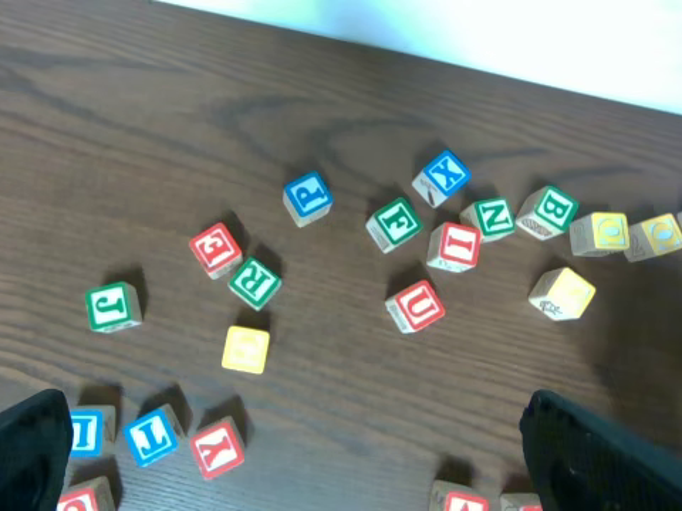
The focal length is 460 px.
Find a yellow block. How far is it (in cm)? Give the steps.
Pixel: (247, 339)
Opposite edges: (242, 371), (249, 328)
Span in pixels = √((249 - 242)² + (371 - 328)²) = 44 px
True span ≈ 3.2 cm
Depth = focal length × true span / span in pixels = 460 × 3.2 / 44 = 33.5 cm
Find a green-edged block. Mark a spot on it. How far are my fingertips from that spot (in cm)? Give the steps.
Where the fingertips would meet: pixel (289, 419), depth ≈ 9.5 cm
Green-edged block: pixel (256, 283), depth ≈ 34.4 cm
Ahead = object depth - fingertip depth = 34.4 - 9.5 = 24.9 cm
Right of the fingertips ≈ -2.7 cm
Down from the fingertips ≈ -1.3 cm
Distance = √(ahead² + right² + down²) = √(24.9² + (-2.7)² + (-1.3)²) = 25.1 cm
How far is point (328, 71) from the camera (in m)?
0.42
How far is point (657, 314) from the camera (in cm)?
38.8
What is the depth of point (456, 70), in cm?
42.4
